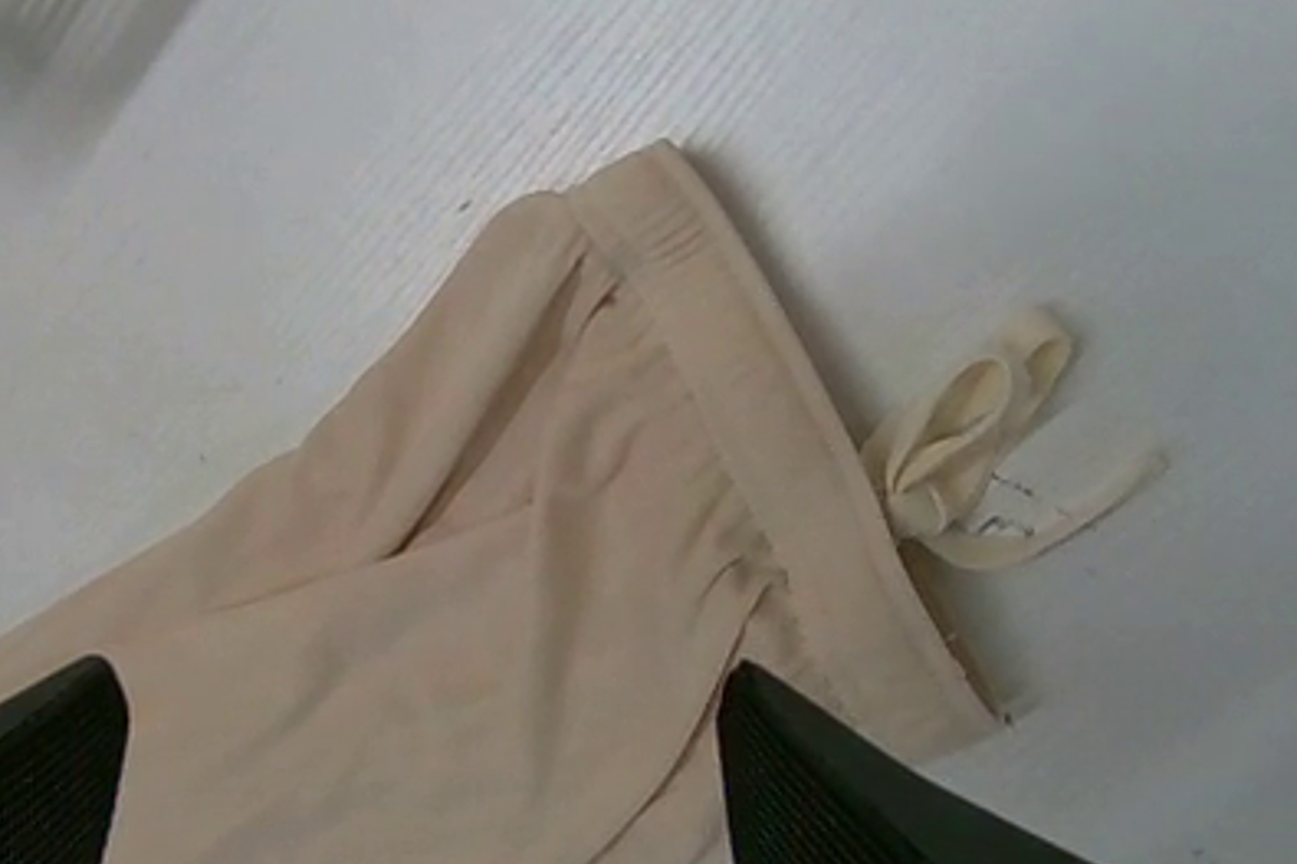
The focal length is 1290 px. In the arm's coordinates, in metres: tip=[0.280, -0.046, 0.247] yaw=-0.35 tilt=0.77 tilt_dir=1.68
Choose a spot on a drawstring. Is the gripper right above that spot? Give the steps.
Drawstring: pixel (940, 445)
Going straight down, the gripper lands at: (769, 446)
Offset right in the picture ≈ 0.043 m
Offset up in the picture ≈ 0.002 m
Picture right, in the arm's axes = (cos(yaw), sin(yaw)) = (cos(-0.35), sin(-0.35)) = (0.939, -0.343)
Picture up, in the arm's axes = (-sin(yaw), cos(yaw)) = (0.343, 0.939)
Move = offset right · picture right + offset up · picture up = 0.043 · (0.939, -0.343) + 0.002 · (0.343, 0.939) = (0.041, -0.013) m
Goal = tip + move = (0.280, -0.046) + (0.041, -0.013) = (0.321, -0.059) m
Distance to move = √(0.041² + (-0.013)²) = 0.043 m
Lined up (within 0.02 m)? 0.043 ≥ 0.02, so no
